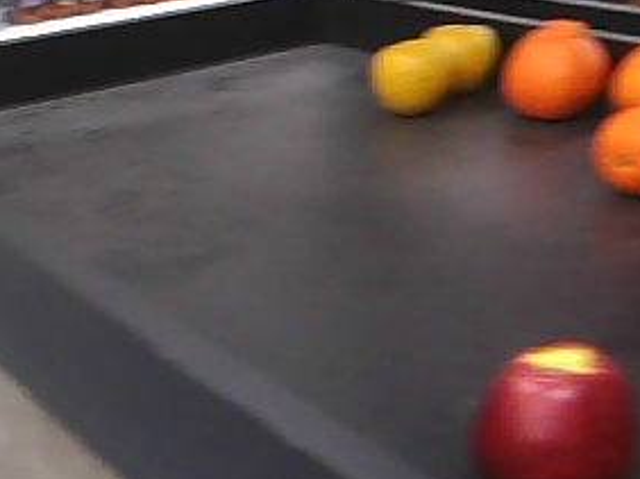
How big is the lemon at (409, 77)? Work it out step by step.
Real size ~ 8.3 cm
Endpoints: (371, 77), (450, 77)
Size in the image = 450 - 371 = 79 px
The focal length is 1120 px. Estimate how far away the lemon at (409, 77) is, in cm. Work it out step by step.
Depth = focal length * real size / size in the image = 1120 * 8.3 / 79 = 117.7 cm
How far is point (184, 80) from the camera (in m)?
1.375
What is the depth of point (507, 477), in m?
0.523
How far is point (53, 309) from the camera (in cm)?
69.2
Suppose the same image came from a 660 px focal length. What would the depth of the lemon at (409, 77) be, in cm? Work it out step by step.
Depth = focal length * real size / size in the image = 660 * 8.3 / 79 = 69.3 cm
